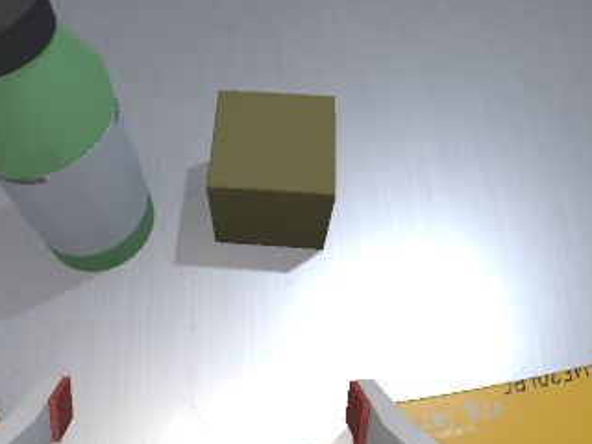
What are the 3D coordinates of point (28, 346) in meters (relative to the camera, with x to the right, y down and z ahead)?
(-0.100, 0.046, 0.186)

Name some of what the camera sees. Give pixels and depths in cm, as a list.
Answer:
- bottle (45,119): 12.9 cm
- block (272,169): 17.9 cm

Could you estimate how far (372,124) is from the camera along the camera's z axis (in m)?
0.24

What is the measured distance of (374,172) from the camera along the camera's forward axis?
23.1 cm

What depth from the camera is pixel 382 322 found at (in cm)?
20.0

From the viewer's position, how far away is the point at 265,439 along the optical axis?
177 millimetres

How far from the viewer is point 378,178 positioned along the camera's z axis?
0.753ft

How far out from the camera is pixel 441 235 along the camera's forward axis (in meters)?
0.22

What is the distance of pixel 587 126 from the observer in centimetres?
25.5

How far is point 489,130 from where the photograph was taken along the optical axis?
247mm
